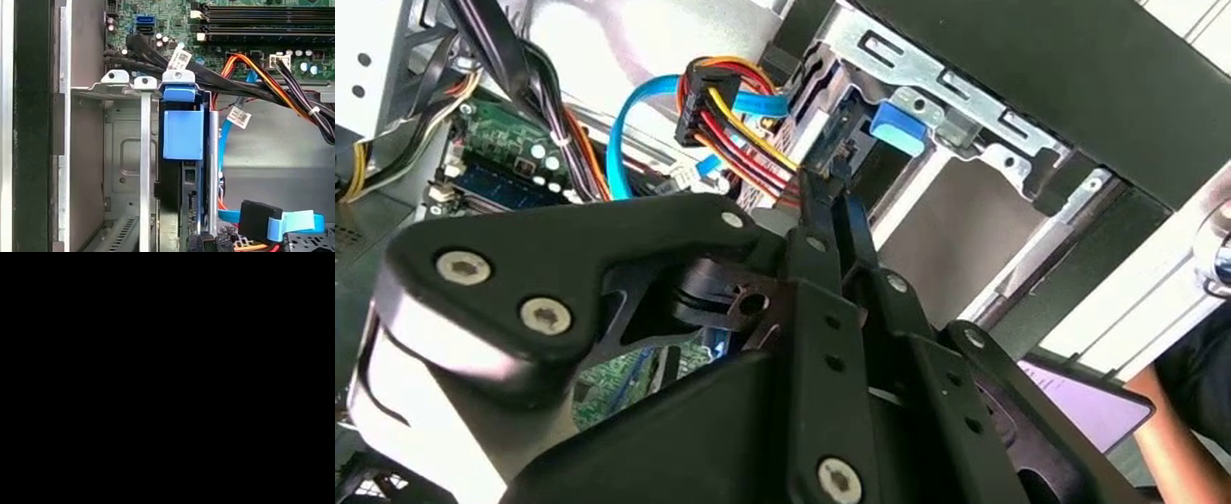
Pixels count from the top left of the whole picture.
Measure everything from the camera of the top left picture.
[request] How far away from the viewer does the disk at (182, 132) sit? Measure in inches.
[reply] 7.2 inches
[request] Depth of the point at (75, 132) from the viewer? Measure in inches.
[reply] 10.0 inches
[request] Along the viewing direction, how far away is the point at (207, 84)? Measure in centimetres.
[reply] 26.0 centimetres
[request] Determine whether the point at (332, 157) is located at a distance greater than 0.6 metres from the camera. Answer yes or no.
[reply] no
